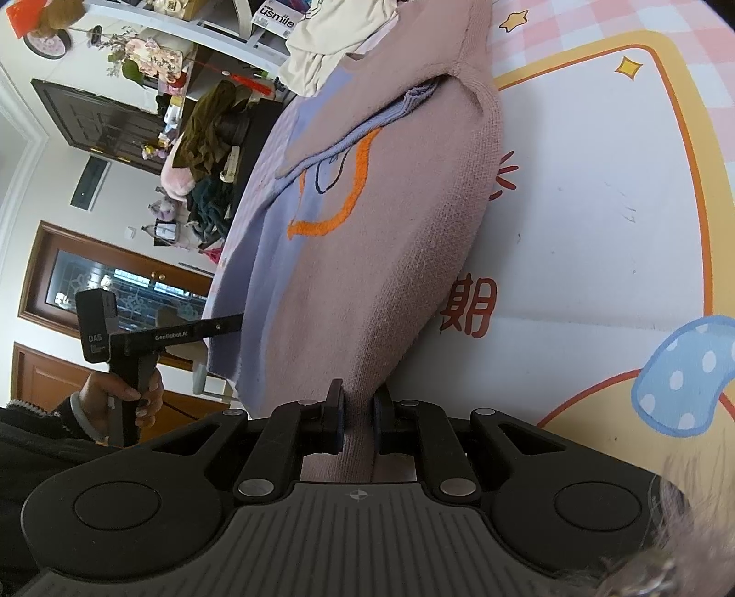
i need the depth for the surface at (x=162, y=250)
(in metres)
Around 2.537 meters
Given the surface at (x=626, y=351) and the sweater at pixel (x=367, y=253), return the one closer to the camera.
The surface at (x=626, y=351)
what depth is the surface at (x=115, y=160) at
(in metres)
Around 2.153 meters
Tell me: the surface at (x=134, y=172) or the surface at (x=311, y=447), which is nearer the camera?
The surface at (x=311, y=447)
